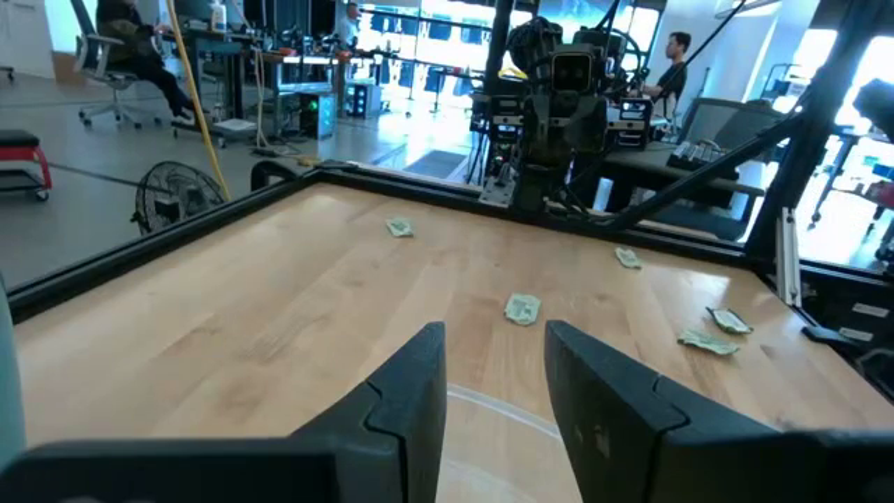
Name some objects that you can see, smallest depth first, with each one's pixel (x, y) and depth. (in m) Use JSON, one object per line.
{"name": "crumpled green banknote", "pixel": [690, 337], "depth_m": 0.482}
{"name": "crumpled green banknote", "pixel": [521, 309], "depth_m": 0.488}
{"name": "crumpled green banknote", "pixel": [398, 227], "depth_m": 0.659}
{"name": "black keyboard", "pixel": [686, 155], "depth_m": 1.145}
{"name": "black fan", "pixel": [171, 192], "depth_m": 1.790}
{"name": "gray office chair", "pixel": [729, 125], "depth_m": 2.434}
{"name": "red stool", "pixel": [21, 146], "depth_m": 2.796}
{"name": "gray office chair", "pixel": [92, 49], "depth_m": 4.539}
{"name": "black desk", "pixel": [231, 46], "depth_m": 4.628}
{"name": "black desk", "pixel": [337, 69], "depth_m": 5.087}
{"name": "black computer tower", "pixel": [317, 116], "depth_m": 5.190}
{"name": "black computer tower", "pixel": [362, 101], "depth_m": 5.229}

